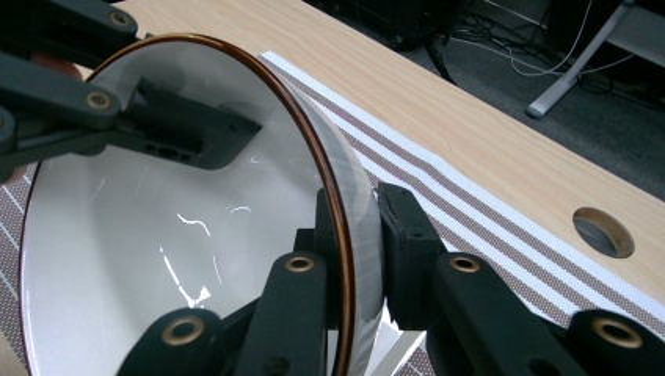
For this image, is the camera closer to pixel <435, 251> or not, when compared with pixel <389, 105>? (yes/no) yes
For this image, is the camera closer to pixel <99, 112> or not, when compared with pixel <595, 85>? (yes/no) yes
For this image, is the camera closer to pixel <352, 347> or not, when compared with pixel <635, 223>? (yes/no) yes
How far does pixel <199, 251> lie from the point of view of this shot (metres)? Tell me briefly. Seen from the camera, pixel <199, 251> lies at a depth of 0.148 m.
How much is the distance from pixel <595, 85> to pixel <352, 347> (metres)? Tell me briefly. Measured point to point, pixel <595, 85> and pixel <352, 347> are 2.195 m apart.
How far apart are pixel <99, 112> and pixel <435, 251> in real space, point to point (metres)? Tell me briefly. A string stretched from pixel <99, 112> to pixel <435, 251> would measure 0.080 m.
